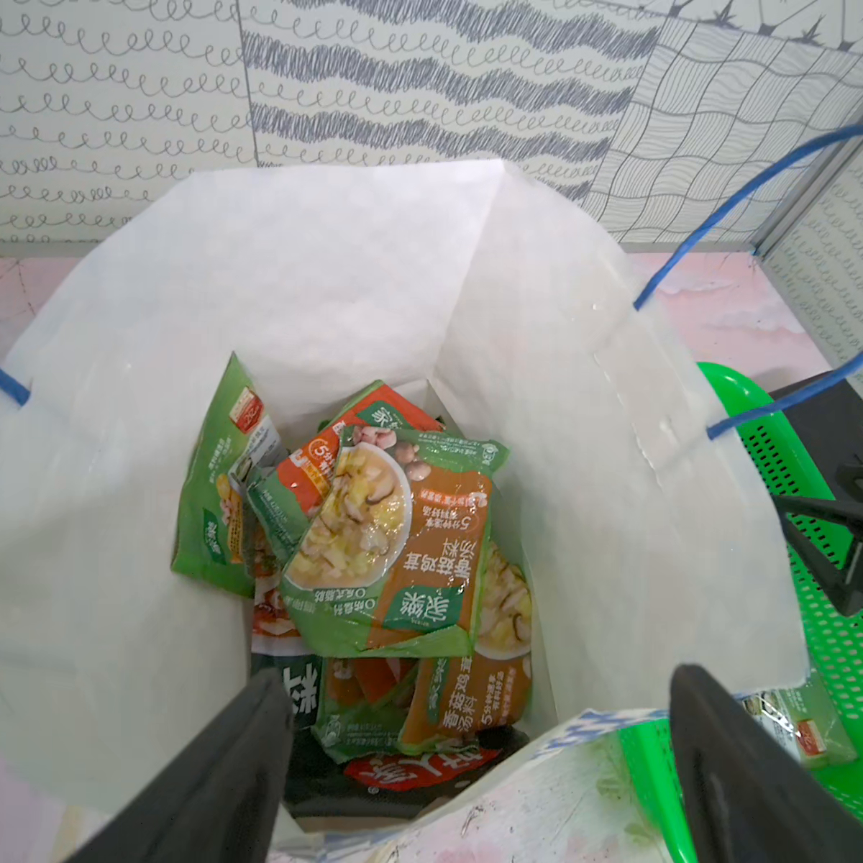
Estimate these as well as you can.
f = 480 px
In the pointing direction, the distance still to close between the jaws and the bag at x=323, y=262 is 216 mm.
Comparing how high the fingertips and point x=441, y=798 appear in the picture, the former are higher.
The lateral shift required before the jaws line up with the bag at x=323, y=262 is 87 mm to the left.
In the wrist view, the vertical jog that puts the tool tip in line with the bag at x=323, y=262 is 40 mm up.
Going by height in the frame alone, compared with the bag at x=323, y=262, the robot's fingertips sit lower.
